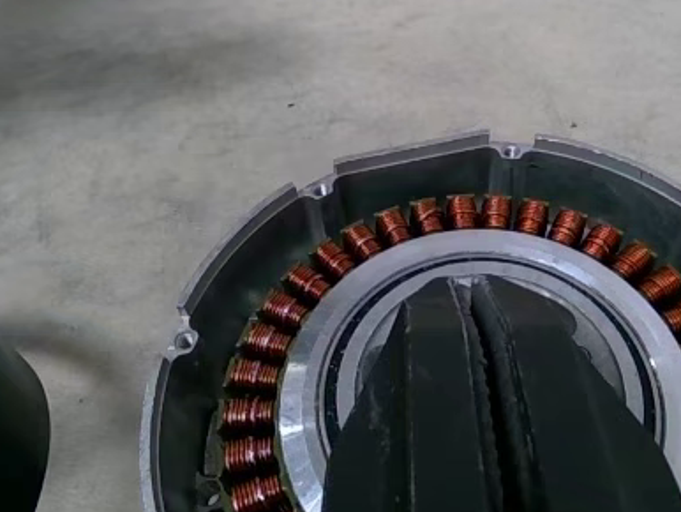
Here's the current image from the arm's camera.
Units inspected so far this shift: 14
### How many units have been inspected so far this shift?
14 units

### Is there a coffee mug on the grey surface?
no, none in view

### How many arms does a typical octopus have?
eight

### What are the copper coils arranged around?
a silver metal ring

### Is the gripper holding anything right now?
I can't tell, since the dark fingers hide whatever is beneath them.

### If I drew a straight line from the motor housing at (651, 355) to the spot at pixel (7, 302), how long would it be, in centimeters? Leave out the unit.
12.0

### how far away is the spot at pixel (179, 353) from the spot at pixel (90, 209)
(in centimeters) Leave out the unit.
6.4

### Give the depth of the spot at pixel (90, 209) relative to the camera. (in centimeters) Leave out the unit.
15.6

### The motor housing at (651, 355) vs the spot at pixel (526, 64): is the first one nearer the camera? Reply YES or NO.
YES

